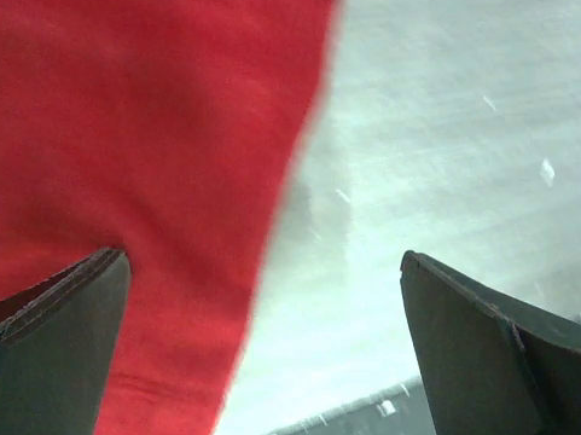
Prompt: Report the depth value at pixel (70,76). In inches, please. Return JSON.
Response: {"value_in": 5.2}

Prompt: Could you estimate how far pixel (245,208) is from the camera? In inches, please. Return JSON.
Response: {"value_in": 6.5}

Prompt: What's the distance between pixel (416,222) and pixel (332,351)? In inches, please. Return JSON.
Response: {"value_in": 2.6}

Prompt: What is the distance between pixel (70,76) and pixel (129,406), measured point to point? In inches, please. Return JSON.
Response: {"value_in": 4.7}

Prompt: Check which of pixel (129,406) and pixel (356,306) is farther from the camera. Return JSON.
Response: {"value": "pixel (356,306)"}

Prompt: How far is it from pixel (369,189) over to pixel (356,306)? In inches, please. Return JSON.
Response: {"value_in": 2.1}

